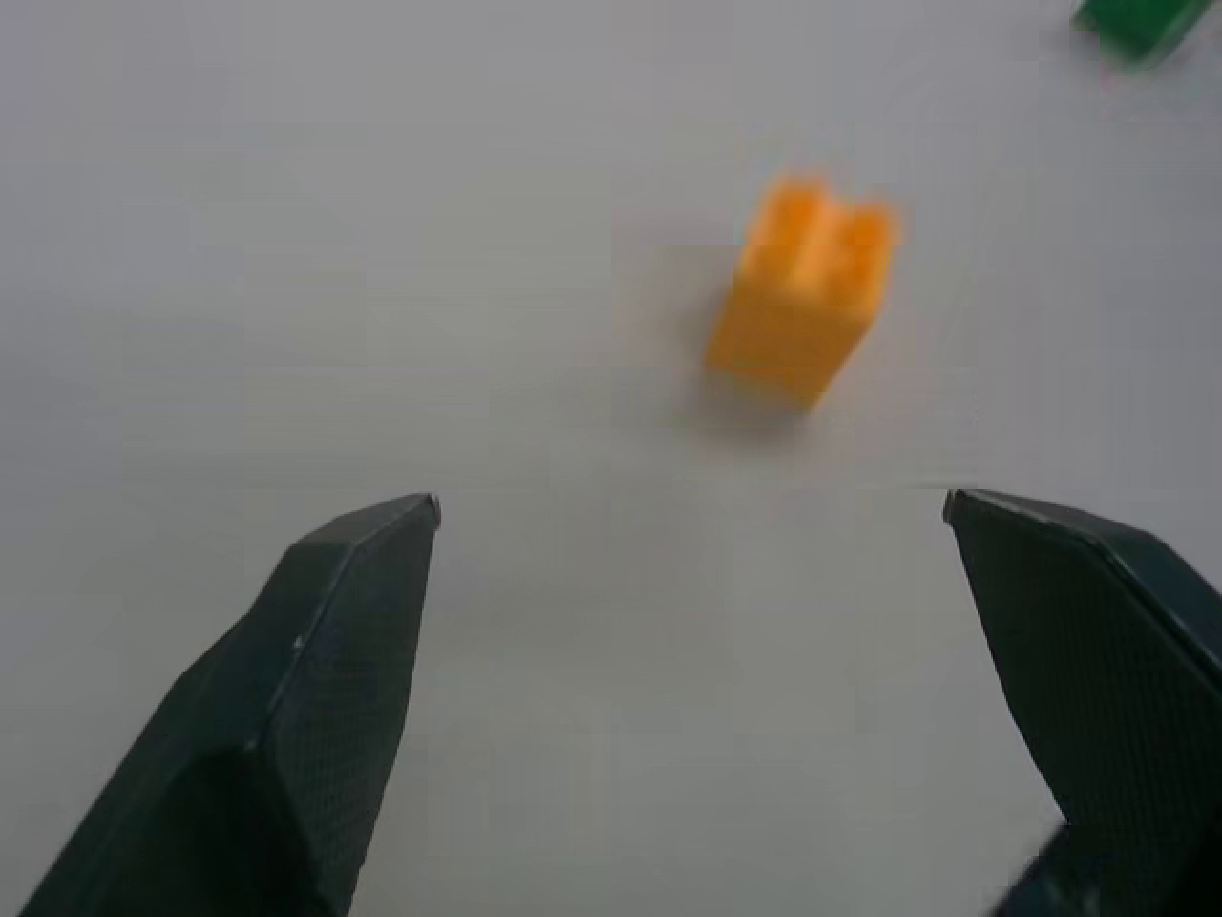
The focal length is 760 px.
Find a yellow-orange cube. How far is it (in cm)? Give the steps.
Location: (812, 268)
Endpoints: (771, 389), (838, 200)
Apparent span = √((838 - 771)² + (389 - 200)²) = 201 px
Real span ≈ 4.4 cm
Distance = focal length · real span / apparent span = 760 · 4.4 / 201 = 16.6 cm
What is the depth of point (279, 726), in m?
0.06
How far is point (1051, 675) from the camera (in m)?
0.08
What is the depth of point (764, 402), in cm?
16.9
